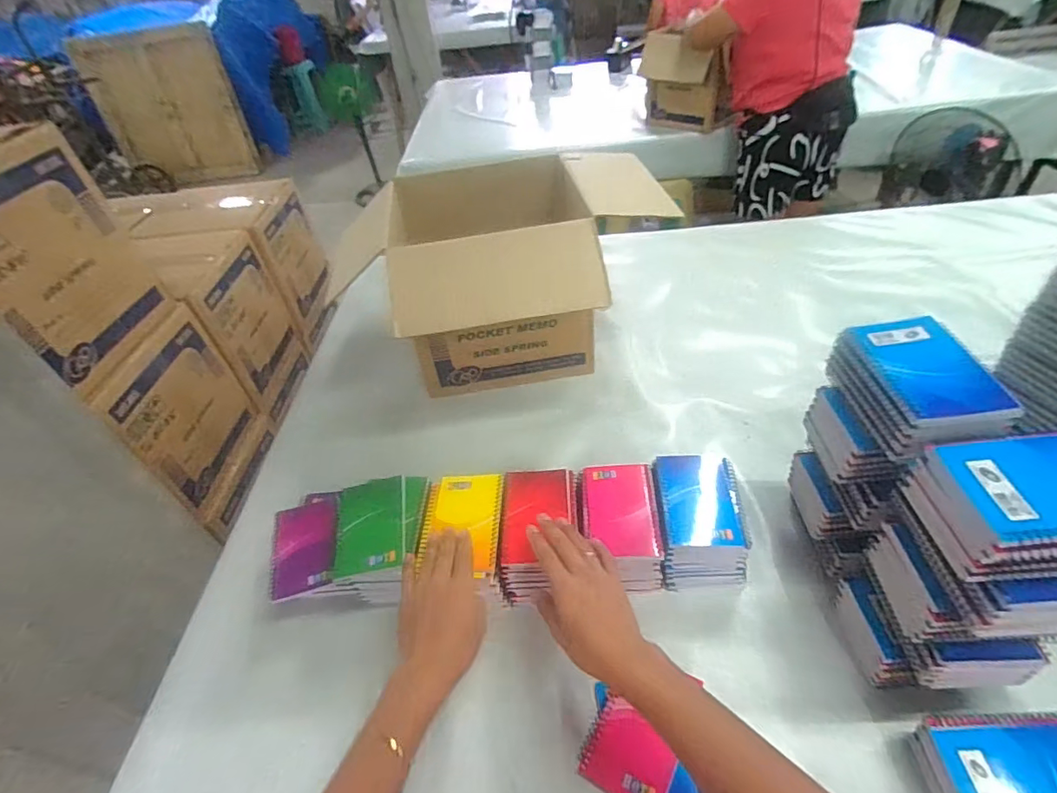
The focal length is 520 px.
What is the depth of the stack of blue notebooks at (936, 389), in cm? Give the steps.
Edges: (828, 359), (1022, 414)
Actual span ~ 18.9 cm
Span in pixels = sqrt((1022 - 828)**2 + (414 - 359)**2) = 202 px
Depth = focal length * actual span / span in pixels = 520 * 18.9 / 202 = 48.7 cm
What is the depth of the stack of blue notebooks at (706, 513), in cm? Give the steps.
Edges: (695, 455), (709, 586)
Actual span ~ 16.5 cm
Span in pixels = sqrt((709 - 695)**2 + (586 - 455)**2) = 132 px
Depth = focal length * actual span / span in pixels = 520 * 16.5 / 132 = 65.0 cm
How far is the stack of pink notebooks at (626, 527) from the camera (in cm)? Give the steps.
Edges: (612, 464), (633, 592)
Actual span ~ 16.2 cm
Span in pixels = sqrt((633 - 612)**2 + (592 - 464)**2) = 130 px
Depth = focal length * actual span / span in pixels = 520 * 16.2 / 130 = 64.8 cm
